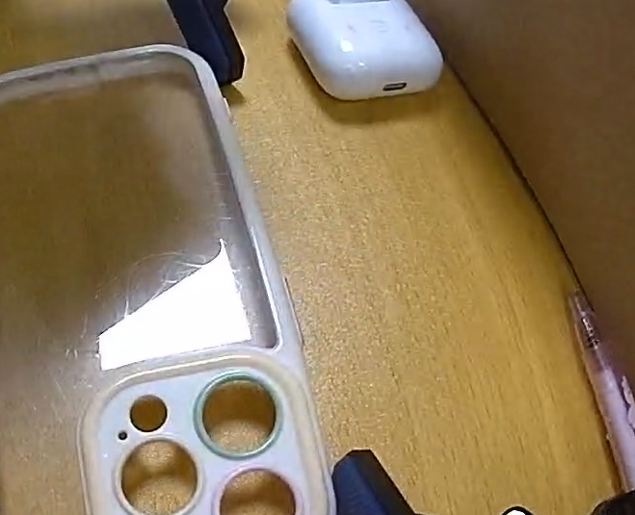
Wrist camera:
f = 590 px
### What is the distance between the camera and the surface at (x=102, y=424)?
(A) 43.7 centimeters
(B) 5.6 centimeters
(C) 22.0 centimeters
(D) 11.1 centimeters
D

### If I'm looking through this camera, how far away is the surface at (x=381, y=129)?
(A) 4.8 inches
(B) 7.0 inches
B

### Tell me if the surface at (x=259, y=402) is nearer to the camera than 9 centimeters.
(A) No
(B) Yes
A

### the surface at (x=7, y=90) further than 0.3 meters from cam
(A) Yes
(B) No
B

